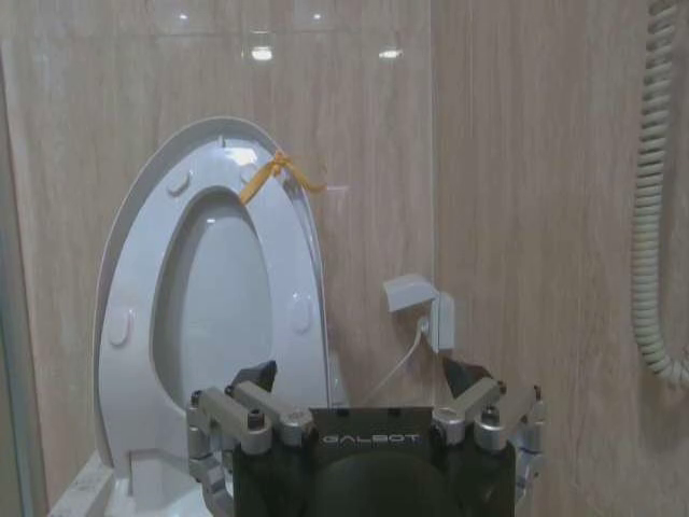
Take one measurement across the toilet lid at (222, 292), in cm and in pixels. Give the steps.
Real span: about 36.5 cm
Endpoints: (97, 302), (321, 285)
Apparent span = sqrt((321 - 97)^2 + (302 - 285)^2) = 225 px
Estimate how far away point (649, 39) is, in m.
0.291
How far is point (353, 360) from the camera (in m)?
0.957
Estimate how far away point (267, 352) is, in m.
0.633
